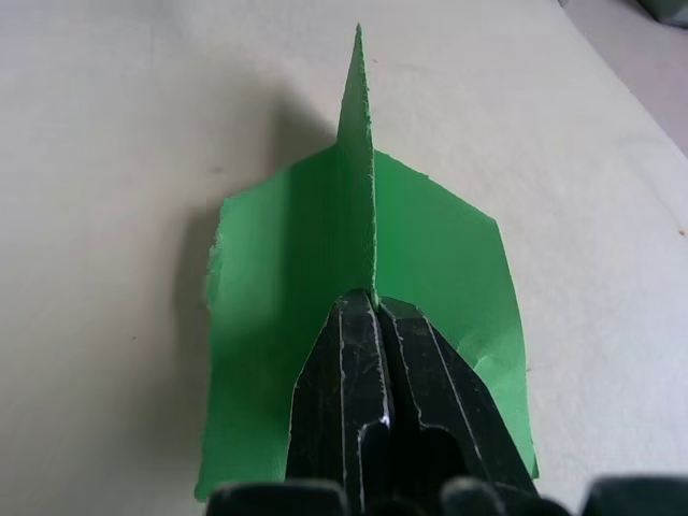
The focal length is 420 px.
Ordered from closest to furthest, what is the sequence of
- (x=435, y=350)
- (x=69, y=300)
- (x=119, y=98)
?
(x=435, y=350)
(x=69, y=300)
(x=119, y=98)

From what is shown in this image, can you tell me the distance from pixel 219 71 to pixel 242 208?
73 mm

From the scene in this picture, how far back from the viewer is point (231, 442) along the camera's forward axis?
0.102m

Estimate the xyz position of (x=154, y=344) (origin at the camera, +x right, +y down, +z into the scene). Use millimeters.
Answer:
(-50, 23, 111)

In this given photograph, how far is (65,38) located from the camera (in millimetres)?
154

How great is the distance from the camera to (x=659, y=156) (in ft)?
0.770

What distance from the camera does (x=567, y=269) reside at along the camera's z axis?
16.8 centimetres

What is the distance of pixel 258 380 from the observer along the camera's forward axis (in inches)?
4.30

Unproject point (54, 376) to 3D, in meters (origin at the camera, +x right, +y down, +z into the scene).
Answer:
(-0.070, 0.029, 0.100)

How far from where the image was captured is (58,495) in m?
0.090

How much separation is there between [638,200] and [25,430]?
0.253 meters

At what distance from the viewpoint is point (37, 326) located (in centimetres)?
10.5

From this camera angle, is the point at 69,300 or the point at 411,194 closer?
the point at 69,300

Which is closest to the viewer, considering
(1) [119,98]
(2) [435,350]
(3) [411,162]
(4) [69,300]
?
(2) [435,350]

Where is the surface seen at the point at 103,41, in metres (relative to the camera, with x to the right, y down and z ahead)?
(-0.092, -0.082, 0.159)

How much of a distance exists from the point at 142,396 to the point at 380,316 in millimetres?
65

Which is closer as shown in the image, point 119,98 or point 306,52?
point 119,98

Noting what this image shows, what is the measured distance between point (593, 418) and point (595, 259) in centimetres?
6.7

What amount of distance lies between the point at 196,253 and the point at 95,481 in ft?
0.206

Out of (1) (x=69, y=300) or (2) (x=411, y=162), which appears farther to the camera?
(2) (x=411, y=162)

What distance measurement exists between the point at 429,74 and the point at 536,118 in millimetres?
61

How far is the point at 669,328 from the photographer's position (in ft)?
0.551

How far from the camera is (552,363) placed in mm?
146
